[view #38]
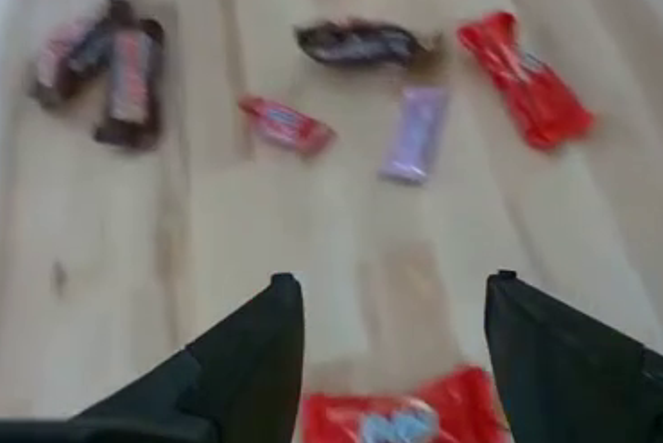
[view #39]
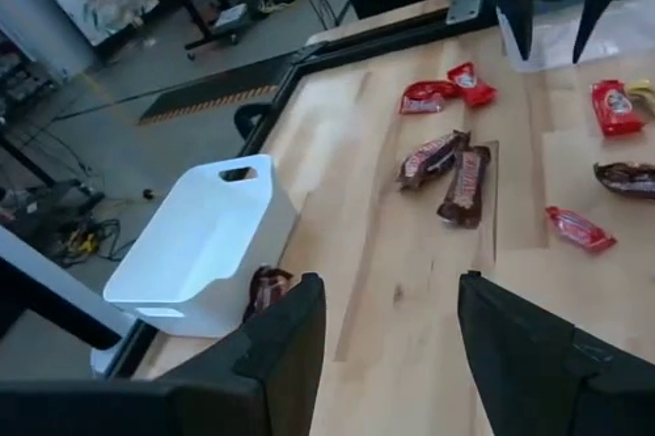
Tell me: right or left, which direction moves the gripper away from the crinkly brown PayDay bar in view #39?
left

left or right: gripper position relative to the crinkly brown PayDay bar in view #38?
right

